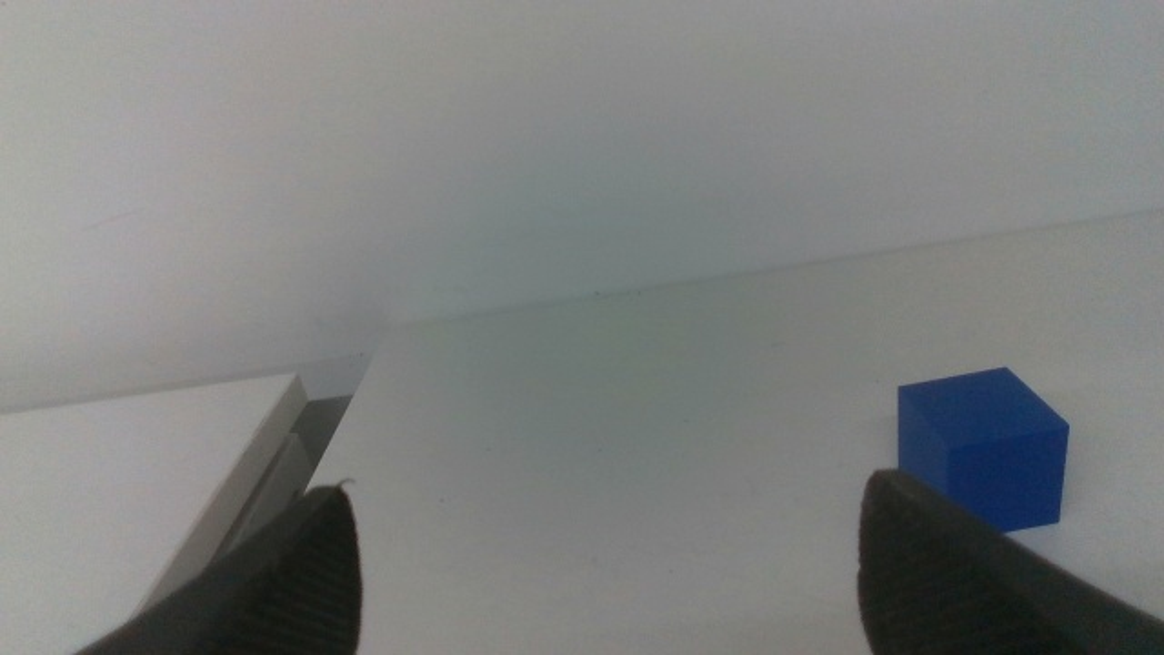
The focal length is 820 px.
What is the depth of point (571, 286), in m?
0.64
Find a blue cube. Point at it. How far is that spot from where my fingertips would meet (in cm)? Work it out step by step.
Where the fingertips would meet: pixel (616, 529), depth: about 11.9 cm
Blue cube: pixel (983, 446), depth: about 33.4 cm
Forward = object depth - fingertip depth = 33.4 - 11.9 = 21.5 cm
Right of the fingertips: about 15.5 cm
Down from the fingertips: about 1.8 cm
Distance = sqrt(forward^2 + right^2 + down^2) = sqrt(21.5^2 + 15.5^2 + 1.8^2) = 26.6 cm
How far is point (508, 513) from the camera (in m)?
0.43
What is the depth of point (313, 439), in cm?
58.8
